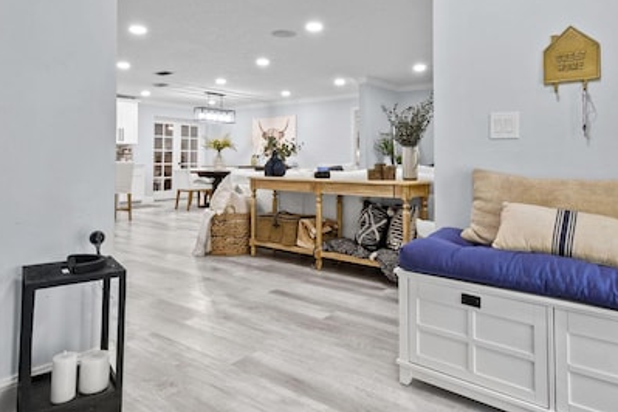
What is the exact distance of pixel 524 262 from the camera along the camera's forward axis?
1585 millimetres

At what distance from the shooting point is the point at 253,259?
4473 mm

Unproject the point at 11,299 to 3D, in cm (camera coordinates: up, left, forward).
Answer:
(-35, 113, 169)

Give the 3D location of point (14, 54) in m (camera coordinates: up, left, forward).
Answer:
(0.58, 1.12, 1.61)

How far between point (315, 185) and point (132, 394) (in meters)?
2.48

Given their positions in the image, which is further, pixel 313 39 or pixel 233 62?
pixel 233 62

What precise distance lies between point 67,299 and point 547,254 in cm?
192

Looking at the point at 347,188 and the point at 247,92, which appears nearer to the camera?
the point at 347,188

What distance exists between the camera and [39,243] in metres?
1.74

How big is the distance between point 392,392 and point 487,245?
753 mm

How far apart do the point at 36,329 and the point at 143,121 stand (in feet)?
28.8

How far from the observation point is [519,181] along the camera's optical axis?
193 centimetres

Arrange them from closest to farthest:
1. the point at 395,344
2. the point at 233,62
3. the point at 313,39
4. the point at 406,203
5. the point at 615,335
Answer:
the point at 615,335 < the point at 395,344 < the point at 406,203 < the point at 313,39 < the point at 233,62

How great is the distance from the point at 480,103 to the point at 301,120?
8166mm

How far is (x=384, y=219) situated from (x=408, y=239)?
0.35 meters

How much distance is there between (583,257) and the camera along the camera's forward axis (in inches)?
61.3

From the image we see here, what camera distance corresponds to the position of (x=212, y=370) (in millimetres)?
2092

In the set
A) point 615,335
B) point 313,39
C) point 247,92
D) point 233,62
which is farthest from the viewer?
point 247,92

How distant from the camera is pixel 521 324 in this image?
1.61m

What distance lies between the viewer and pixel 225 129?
448 inches

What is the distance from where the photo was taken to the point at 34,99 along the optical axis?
5.49ft

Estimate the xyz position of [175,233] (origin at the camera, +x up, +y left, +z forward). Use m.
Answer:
(-0.35, 1.82, 5.98)

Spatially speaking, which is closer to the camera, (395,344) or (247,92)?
(395,344)
